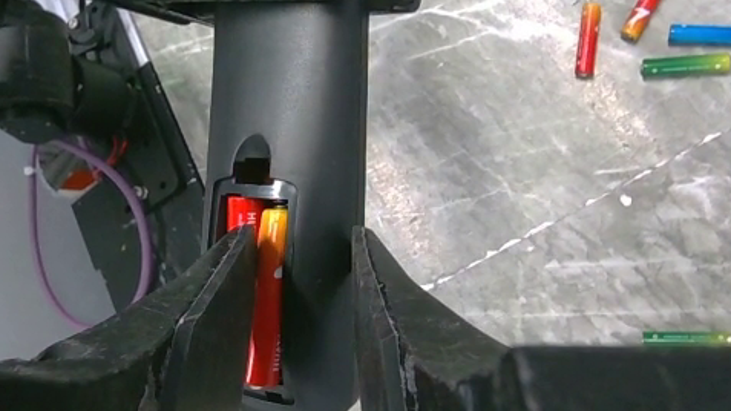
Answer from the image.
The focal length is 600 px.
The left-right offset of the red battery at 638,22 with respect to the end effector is 0.187m right.
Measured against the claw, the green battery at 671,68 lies right.
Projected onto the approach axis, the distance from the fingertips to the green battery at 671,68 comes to 0.181m.
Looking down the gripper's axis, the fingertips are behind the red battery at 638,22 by 0.208m.
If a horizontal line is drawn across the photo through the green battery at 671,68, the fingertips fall below it.
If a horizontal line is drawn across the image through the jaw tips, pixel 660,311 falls below it.
